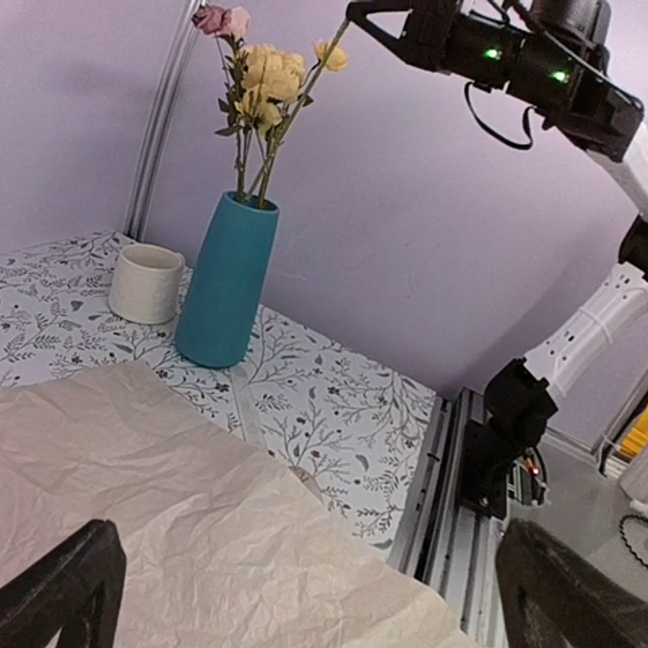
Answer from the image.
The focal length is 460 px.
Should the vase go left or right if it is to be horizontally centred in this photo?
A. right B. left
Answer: A
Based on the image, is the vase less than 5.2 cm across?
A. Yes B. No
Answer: B
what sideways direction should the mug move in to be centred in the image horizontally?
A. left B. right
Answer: B
